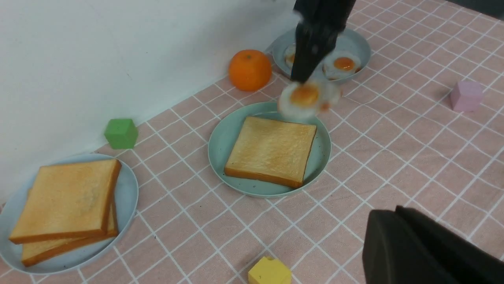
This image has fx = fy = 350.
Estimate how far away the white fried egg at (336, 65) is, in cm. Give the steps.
Actual span ≈ 7.1 cm
Edges: (323, 65), (360, 65)
Span in pixels = 360 - 323 = 37 px
Depth = focal length · actual span / span in pixels = 350 · 7.1 / 37 = 67.2 cm
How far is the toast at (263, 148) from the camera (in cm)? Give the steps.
Actual span ≈ 11.5 cm
Edges: (235, 143), (308, 157)
Span in pixels = √((308 - 235)² + (157 - 143)²) = 74 px
Depth = focal length · actual span / span in pixels = 350 · 11.5 / 74 = 54.4 cm
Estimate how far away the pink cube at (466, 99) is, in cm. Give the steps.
Actual span ≈ 4.9 cm
Edges: (466, 81), (466, 111)
Span in pixels = 111 - 81 = 30 px
Depth = focal length · actual span / span in pixels = 350 · 4.9 / 30 = 57.2 cm
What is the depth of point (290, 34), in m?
0.750
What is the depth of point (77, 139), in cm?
57.6
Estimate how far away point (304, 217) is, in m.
0.491
